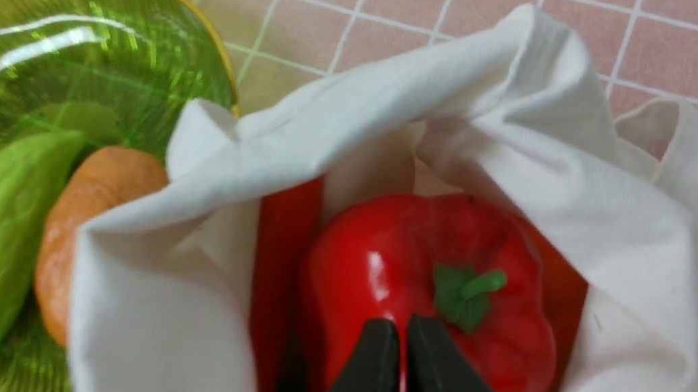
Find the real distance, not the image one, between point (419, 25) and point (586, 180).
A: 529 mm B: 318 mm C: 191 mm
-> C: 191 mm
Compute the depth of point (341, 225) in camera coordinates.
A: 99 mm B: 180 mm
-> B: 180 mm
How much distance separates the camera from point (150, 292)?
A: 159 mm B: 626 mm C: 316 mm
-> A: 159 mm
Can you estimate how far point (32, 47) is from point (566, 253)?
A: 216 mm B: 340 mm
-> B: 340 mm
